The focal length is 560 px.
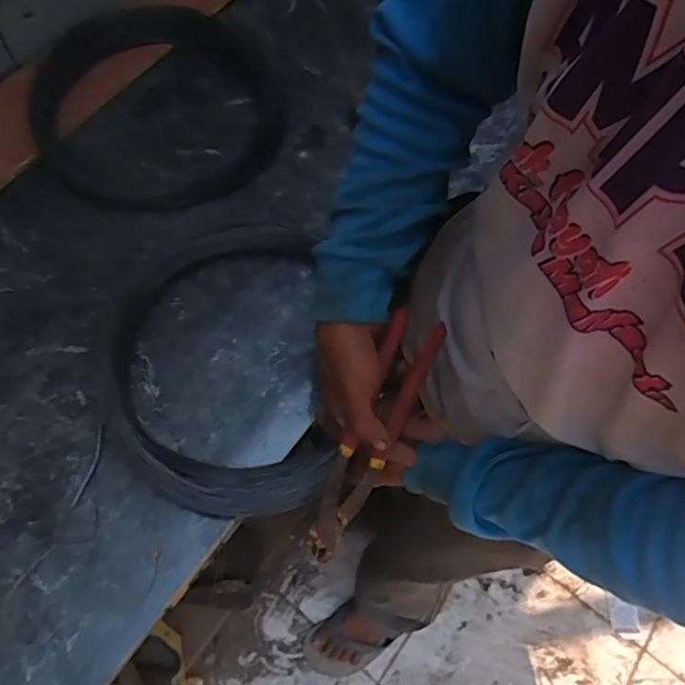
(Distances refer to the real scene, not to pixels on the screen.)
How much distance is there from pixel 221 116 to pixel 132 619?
0.577m

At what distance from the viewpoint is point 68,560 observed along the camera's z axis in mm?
481

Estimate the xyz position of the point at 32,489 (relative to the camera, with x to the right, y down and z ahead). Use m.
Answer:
(-0.282, 0.133, 0.502)

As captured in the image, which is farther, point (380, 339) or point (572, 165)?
point (380, 339)

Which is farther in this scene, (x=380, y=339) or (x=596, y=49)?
(x=380, y=339)

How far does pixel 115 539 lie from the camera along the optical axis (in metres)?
0.492

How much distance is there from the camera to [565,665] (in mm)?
1169

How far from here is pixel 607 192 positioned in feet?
0.835

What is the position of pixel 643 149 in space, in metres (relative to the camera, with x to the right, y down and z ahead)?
(0.123, -0.080, 0.232)

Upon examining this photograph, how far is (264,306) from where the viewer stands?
59.5 cm

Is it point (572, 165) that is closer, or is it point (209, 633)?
point (572, 165)

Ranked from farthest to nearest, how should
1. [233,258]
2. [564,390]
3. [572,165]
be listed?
1. [233,258]
2. [564,390]
3. [572,165]

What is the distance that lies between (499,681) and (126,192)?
114.5cm

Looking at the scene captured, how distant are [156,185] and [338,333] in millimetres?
343

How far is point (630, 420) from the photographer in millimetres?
338

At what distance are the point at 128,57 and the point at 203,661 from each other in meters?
1.081

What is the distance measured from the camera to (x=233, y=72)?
724mm

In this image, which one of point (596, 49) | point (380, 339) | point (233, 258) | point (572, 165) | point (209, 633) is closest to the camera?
point (596, 49)

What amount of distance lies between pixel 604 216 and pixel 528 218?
0.081 metres

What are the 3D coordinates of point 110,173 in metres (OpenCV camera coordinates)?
(-0.277, -0.202, 0.651)

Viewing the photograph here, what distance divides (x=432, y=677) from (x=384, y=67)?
1.150 metres

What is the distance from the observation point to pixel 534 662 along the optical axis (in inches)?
46.05

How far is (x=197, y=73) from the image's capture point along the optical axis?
0.719 metres
